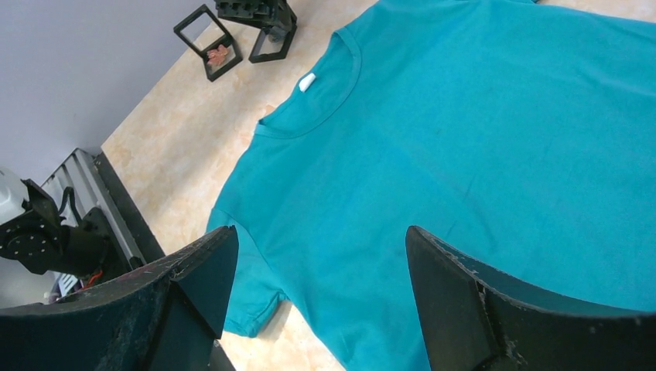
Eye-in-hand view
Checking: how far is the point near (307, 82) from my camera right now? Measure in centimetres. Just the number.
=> 45.5
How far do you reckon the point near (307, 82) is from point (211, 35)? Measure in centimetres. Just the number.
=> 31.8
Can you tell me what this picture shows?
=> A teal garment that looks like a shirt is spread on a light wood-look table, with black gripper fingers in the foreground and other robotic equipment at the left and top.
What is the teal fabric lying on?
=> A light wood-look tabletop
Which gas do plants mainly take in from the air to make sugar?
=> Carbon dioxide
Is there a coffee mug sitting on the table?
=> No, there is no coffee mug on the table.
